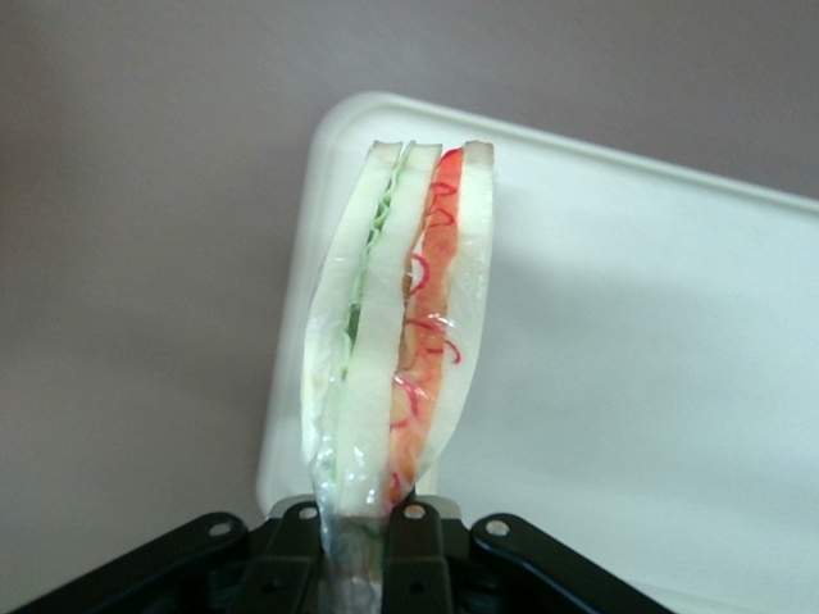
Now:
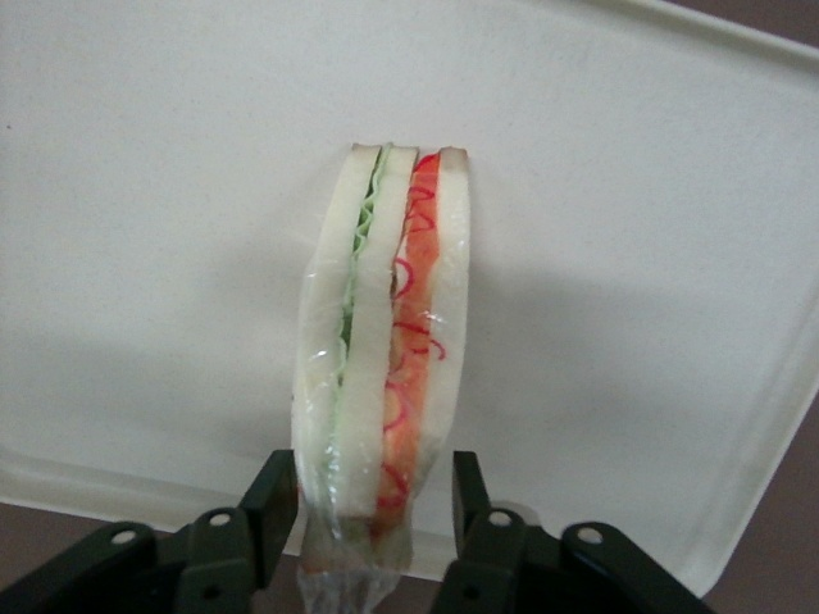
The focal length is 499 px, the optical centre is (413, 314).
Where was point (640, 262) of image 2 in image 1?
[798, 382]
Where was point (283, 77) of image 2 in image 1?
[542, 256]
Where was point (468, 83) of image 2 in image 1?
[676, 259]
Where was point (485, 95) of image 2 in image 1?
[688, 267]
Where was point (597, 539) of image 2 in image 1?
on the gripper
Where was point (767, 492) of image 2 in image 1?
out of view
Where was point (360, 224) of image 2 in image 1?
moved
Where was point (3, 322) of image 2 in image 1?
hidden
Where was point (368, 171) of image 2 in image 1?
moved
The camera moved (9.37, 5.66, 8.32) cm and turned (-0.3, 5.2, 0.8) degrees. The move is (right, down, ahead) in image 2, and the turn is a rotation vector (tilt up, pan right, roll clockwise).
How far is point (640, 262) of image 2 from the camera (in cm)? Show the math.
In image 1: (798, 382)
Lens distortion: small
Corrected for the turn = (798, 382) rotated by (0.3, -5.2, -0.8) degrees = (731, 370)
Parallax in y = 370 − 262 = 108 px
Pixels from centre = 370 − 314 = 56 px
Depth = (focal length × move down − pixels from centre × move ahead) / parallax = (499 × 5.66 − 56 × 8.32) / 108 = (2824.34 − 465.92) / 108 = 2358.42 / 108 = 21.8 cm
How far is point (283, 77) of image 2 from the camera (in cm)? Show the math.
In image 1: (542, 256)
Lens distortion: small
Corrected for the turn = (542, 256) rotated by (0.3, -5.2, -0.8) degrees = (494, 253)
Parallax in x = 494 − 283 = 211 px
Pixels from centre = 494 − 413 = 81 px
Depth = (focal length × move right − pixels from centre × move ahead) / parallax = (499 × 9.37 − 81 × 8.32) / 211 = (4675.63 − 673.92) / 211 = 4001.71 / 211 = 19.0 cm
